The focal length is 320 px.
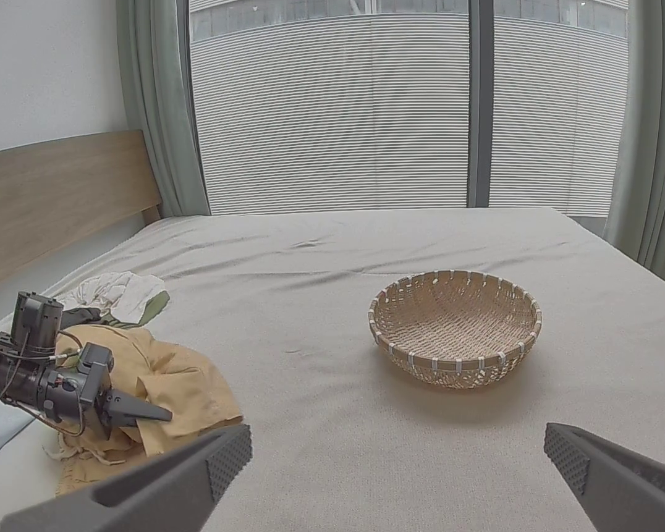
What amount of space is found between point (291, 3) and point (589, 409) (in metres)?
1.800

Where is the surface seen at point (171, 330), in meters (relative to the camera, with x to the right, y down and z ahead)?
(-0.352, 0.137, 0.667)

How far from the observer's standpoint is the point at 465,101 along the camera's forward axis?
1.294 metres

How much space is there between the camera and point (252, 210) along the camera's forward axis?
1.658m

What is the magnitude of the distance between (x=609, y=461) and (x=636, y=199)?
5.461ft

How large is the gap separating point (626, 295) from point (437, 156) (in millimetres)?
1076

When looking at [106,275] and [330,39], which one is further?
[330,39]

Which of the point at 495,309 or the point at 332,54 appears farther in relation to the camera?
the point at 332,54

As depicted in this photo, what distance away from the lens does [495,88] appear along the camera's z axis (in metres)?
1.141

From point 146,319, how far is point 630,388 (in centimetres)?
96.0

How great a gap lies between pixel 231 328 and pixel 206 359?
167 millimetres

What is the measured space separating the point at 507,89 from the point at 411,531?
1507mm

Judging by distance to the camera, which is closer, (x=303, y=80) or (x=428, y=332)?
(x=428, y=332)

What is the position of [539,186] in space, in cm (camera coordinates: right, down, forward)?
(94.3, -37.6, 125.3)

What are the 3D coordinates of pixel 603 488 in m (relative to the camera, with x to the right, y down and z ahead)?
(0.064, 0.057, 0.050)

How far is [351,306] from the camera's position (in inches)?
26.15

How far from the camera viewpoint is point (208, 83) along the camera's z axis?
147.1 cm

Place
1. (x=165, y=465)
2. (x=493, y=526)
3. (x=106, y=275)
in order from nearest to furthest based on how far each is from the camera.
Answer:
(x=165, y=465), (x=493, y=526), (x=106, y=275)

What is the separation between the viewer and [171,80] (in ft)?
4.336

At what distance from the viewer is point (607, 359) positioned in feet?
1.254

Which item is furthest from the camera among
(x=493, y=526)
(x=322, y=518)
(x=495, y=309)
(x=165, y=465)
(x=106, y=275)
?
(x=106, y=275)

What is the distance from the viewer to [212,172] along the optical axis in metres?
1.627

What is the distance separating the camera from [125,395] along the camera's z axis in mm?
371
